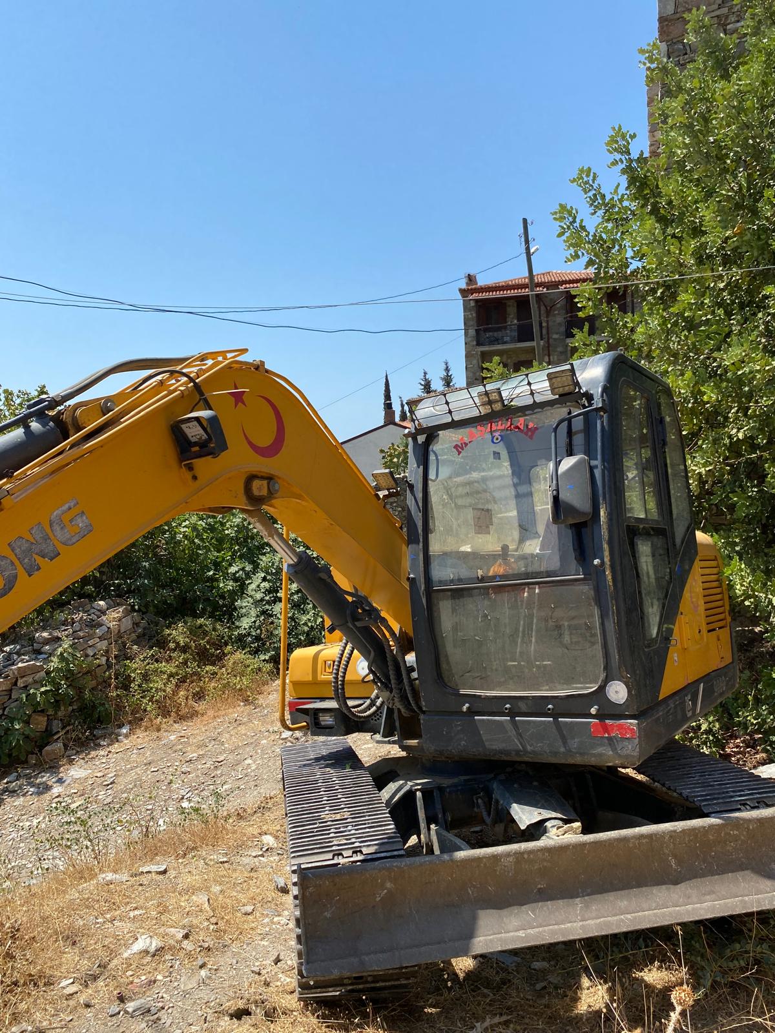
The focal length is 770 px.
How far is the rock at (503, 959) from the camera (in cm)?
370.6
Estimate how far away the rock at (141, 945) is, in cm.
388.1
